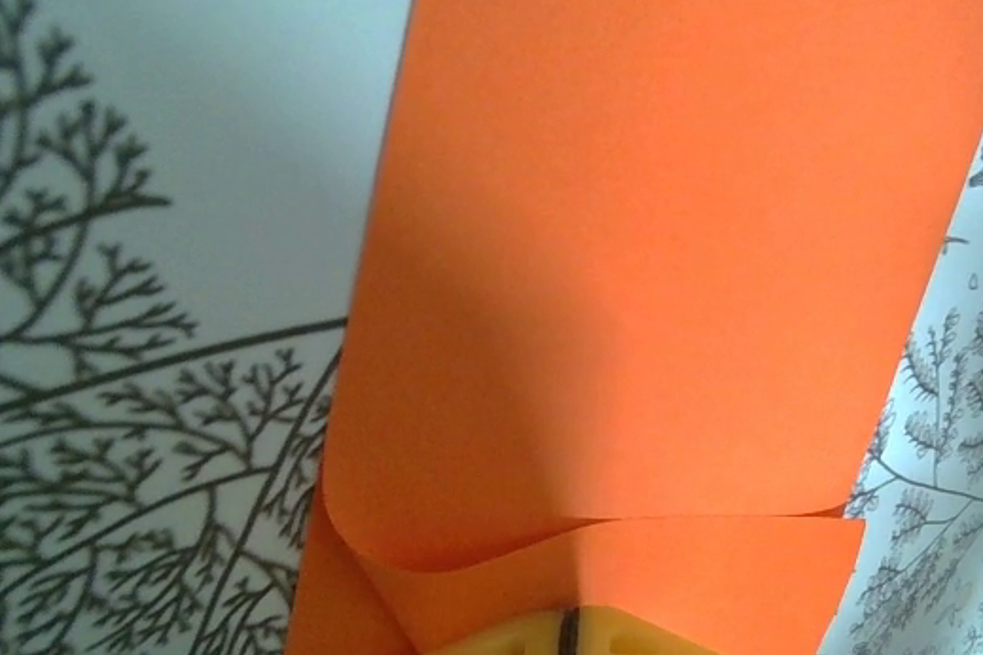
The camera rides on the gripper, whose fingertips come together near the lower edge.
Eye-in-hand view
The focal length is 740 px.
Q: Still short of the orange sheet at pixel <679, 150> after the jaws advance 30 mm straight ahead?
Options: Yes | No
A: No
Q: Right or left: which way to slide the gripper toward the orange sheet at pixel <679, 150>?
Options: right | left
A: right
